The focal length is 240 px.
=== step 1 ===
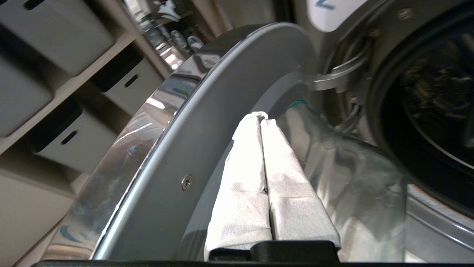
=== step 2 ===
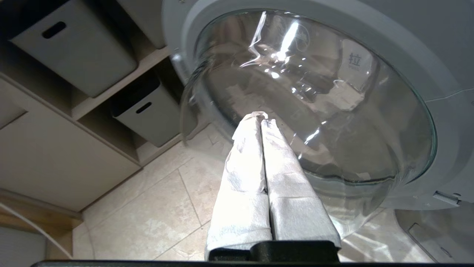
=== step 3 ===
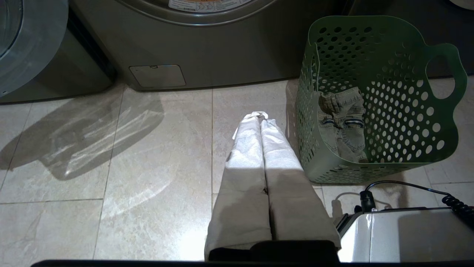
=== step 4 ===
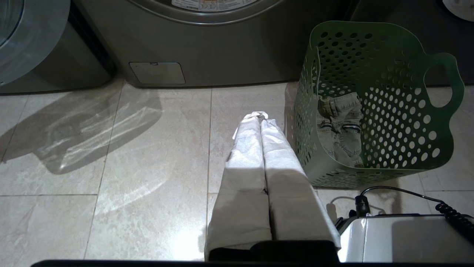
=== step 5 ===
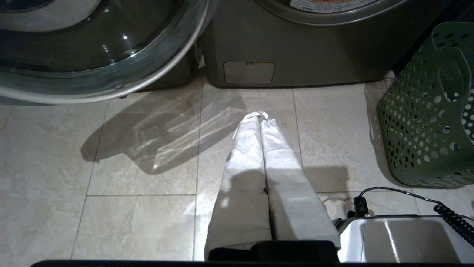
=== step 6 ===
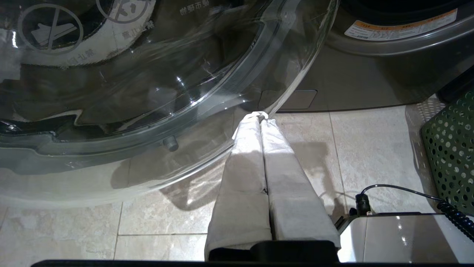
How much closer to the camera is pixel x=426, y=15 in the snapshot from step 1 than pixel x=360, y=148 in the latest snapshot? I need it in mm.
573 millimetres

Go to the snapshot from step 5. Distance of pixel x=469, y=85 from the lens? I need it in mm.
452 millimetres

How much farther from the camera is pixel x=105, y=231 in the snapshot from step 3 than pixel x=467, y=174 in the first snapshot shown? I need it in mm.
237 millimetres

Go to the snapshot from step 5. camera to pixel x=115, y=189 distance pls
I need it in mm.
722 millimetres

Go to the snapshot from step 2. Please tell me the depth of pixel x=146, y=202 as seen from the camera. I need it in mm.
1140 millimetres

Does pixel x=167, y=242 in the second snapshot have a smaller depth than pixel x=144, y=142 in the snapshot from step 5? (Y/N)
N

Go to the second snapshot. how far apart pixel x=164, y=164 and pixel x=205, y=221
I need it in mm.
402 millimetres

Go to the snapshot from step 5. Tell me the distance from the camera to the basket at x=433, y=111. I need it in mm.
551 millimetres

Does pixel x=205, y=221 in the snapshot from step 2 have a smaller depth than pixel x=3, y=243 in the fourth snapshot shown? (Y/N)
N

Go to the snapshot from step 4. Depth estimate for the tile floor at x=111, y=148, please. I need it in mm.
773 millimetres

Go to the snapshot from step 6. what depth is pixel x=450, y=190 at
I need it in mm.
649 millimetres

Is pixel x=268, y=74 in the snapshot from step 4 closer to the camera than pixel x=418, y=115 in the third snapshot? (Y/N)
N

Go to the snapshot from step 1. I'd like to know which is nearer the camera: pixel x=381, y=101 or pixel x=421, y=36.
pixel x=421, y=36

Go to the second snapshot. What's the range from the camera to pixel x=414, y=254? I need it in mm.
669 millimetres

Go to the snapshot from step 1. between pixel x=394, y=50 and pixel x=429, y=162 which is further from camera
pixel x=429, y=162

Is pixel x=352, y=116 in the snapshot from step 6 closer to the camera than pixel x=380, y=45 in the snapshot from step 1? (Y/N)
N

